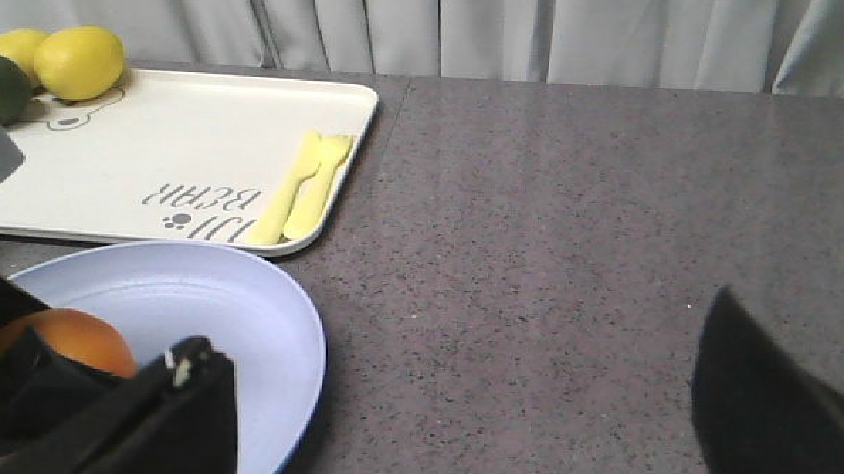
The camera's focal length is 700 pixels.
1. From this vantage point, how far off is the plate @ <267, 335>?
That's 16.0 inches.
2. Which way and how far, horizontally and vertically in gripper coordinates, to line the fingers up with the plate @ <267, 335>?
Shift 4.2 inches left and 5.9 inches down.
